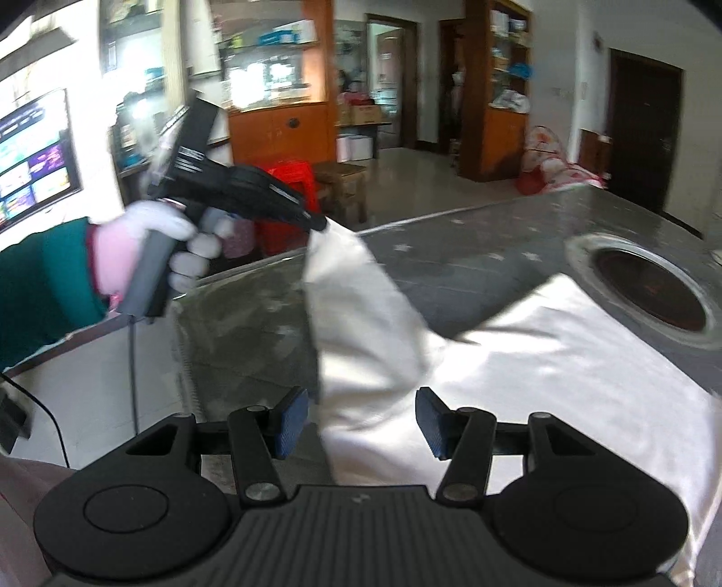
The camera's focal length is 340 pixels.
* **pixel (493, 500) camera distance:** 52 mm
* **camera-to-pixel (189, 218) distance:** 244 mm
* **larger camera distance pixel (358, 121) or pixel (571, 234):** pixel (358, 121)
